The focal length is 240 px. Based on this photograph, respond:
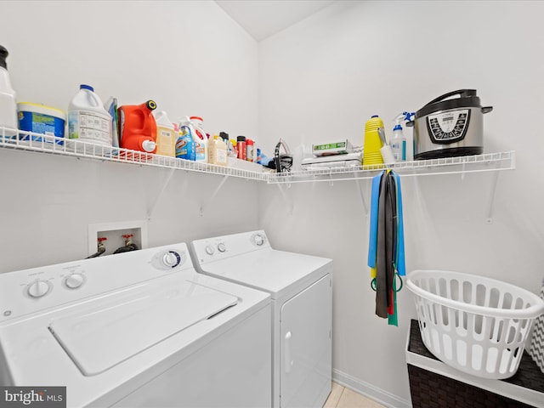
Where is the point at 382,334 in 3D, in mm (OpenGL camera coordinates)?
(813, -957, -1727)

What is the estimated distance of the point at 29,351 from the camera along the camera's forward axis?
704 mm

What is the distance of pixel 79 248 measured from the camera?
1.18m

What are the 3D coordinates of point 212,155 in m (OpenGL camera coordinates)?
(-0.38, 0.31, -1.51)

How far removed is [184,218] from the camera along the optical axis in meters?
1.68

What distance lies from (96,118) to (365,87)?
1.76 meters

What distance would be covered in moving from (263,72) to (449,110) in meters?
1.80

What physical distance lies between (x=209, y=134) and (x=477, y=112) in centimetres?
163

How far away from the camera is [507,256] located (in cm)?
134

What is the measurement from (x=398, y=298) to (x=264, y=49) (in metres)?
2.53

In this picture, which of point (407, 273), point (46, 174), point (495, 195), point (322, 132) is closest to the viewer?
point (46, 174)

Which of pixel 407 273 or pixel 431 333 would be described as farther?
pixel 407 273

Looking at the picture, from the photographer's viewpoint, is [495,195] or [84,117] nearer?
[84,117]

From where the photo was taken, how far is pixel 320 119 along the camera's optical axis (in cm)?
203

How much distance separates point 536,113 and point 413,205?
760mm

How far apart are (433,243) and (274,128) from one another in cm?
163

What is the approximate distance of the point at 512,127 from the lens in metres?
1.33

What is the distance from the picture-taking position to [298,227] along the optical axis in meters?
2.13

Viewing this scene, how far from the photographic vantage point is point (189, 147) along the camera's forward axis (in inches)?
54.7

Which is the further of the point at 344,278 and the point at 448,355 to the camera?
the point at 344,278

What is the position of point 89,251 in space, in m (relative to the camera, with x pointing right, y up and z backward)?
(-0.94, -0.24, -1.22)

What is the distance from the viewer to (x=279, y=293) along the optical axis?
1.17 m

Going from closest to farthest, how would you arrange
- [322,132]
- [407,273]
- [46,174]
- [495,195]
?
[46,174] → [495,195] → [407,273] → [322,132]
